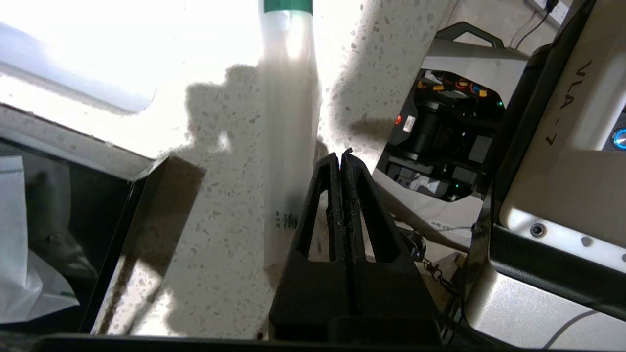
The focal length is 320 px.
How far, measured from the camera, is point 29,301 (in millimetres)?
144

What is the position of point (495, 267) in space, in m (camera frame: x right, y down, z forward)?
(0.143, 0.071, 0.249)

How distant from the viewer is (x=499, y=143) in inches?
13.66

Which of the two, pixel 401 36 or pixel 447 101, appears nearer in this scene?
pixel 401 36

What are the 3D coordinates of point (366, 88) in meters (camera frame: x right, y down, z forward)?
(0.030, -0.050, 0.179)

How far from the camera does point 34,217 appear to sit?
0.486 ft

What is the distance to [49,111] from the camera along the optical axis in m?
0.156

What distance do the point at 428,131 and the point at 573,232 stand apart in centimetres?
63.9

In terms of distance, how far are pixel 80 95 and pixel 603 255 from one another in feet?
1.166

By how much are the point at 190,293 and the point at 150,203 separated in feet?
0.198

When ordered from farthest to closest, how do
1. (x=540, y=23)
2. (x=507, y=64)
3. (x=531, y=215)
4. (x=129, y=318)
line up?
(x=540, y=23)
(x=507, y=64)
(x=531, y=215)
(x=129, y=318)

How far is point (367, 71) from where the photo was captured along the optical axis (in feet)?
0.581

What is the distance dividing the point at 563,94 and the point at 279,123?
0.703 feet

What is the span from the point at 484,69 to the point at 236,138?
2.817 feet

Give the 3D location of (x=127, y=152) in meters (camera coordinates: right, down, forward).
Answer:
(-0.094, -0.013, 0.161)

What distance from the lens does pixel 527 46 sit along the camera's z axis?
3.462 ft

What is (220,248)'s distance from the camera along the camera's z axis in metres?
0.187

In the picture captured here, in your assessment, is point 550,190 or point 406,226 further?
point 406,226

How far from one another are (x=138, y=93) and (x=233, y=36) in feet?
0.183

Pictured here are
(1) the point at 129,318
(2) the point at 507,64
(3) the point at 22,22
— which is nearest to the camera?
(3) the point at 22,22

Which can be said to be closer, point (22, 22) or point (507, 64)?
point (22, 22)

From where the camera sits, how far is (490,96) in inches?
32.62

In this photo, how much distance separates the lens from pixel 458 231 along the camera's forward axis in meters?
0.888
